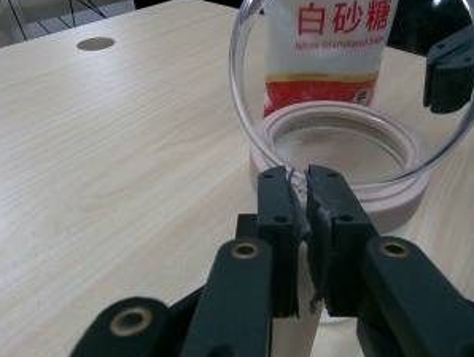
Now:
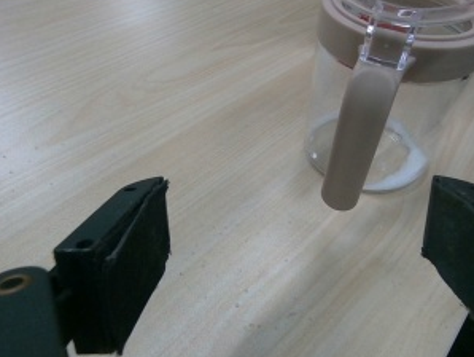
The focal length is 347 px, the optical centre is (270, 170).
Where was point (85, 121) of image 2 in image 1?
[8, 259]
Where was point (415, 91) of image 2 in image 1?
hidden
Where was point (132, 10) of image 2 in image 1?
[73, 106]
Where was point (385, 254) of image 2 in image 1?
out of view
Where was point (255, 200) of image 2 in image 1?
hidden
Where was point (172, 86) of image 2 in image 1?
[111, 201]
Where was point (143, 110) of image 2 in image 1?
[77, 237]
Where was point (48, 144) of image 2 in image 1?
out of view
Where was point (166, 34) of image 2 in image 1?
[107, 133]
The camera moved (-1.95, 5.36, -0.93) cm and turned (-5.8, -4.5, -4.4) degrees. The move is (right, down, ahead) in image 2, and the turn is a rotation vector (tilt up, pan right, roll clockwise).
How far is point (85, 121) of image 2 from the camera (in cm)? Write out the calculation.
In image 1: (8, 259)
Lens distortion: small
With the camera's turn undone = (8, 259) rotated by (5.8, 4.5, 4.4) degrees = (48, 201)
Shift in y = 201 - 121 = 80 px
Pixels from centre = 201 - 170 = 31 px
Depth = (focal length × move down - pixels from centre × move ahead) / shift = (347 × 5.36 - 31 × (-0.93)) / 80 = (1859.92 - (-28.83)) / 80 = 1888.75 / 80 = 23.6 cm
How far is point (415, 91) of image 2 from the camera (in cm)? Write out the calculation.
In image 1: hidden, so can't triangulate
Estimated depth ≈ 15.2 cm
